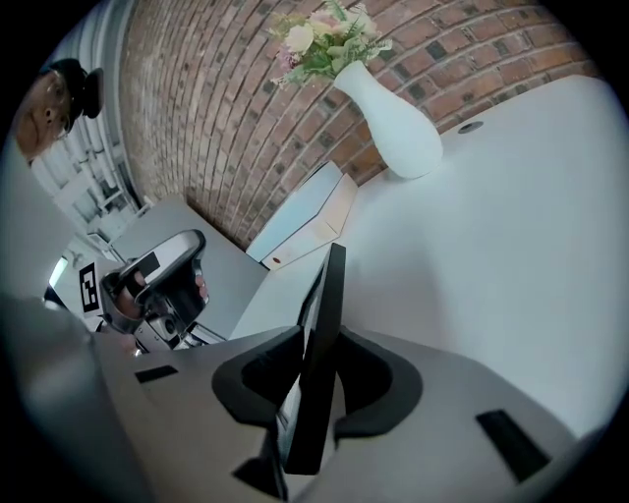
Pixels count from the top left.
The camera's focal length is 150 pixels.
Question: What is the depth value of pixel column 355, row 308, in m? Answer in a sentence.
Answer: The distance from the camera to pixel column 355, row 308 is 0.145 meters.

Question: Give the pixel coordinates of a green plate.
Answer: I can't see the green plate here.

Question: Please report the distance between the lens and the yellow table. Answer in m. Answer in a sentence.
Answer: I can't see the yellow table here.

